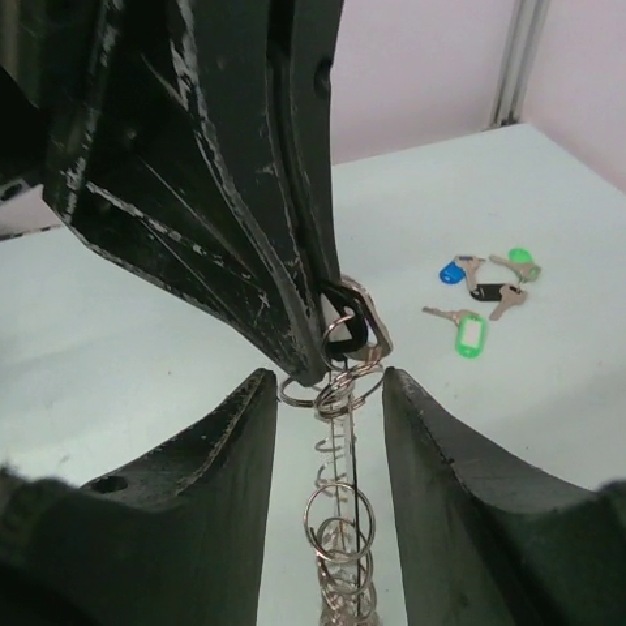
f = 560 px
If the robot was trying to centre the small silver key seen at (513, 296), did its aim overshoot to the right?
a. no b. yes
a
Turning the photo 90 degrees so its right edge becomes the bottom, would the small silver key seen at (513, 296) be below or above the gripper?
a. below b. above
a
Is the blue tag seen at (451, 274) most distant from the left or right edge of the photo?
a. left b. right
a
